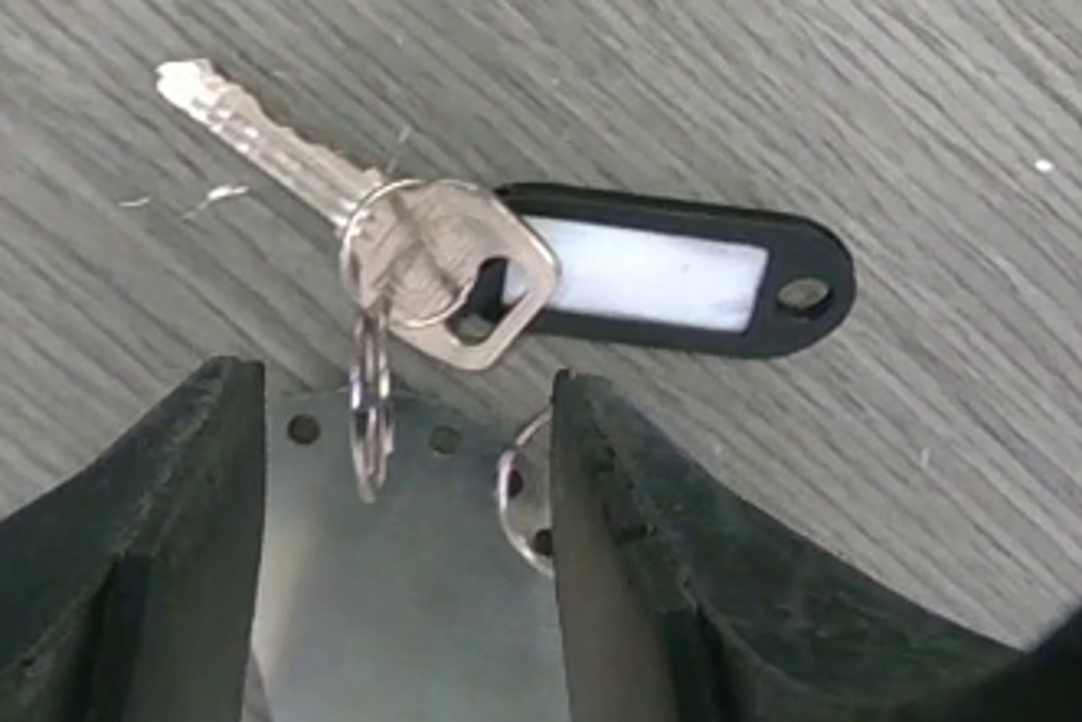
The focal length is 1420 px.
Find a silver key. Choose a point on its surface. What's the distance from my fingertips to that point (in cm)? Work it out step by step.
Where the fingertips would meet: at (404, 390), depth ≈ 14.9 cm
Silver key: at (423, 230), depth ≈ 16.9 cm
Forward = object depth − fingertip depth = 16.9 − 14.9 = 2.0 cm
Right of the fingertips ≈ 0.2 cm
Down from the fingertips ≈ -1.7 cm
Total distance = √(forward² + right² + down²) = √(2.0² + 0.2² + (-1.7)²) = 2.6 cm
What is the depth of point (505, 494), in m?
0.18
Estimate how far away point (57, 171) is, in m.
0.17
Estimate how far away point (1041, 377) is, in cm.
17.8
